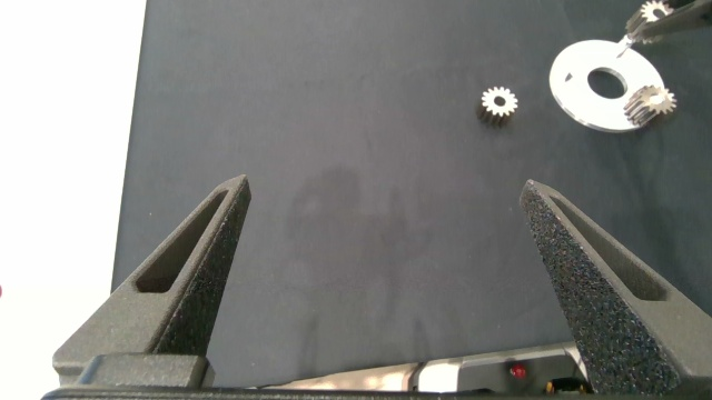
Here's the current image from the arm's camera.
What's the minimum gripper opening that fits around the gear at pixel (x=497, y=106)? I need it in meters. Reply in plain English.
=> The span of the gear at pixel (x=497, y=106) from edge to edge is 0.040 meters.
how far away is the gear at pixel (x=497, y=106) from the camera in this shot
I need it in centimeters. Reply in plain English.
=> From the lens, the gear at pixel (x=497, y=106) is about 43.2 centimeters away.
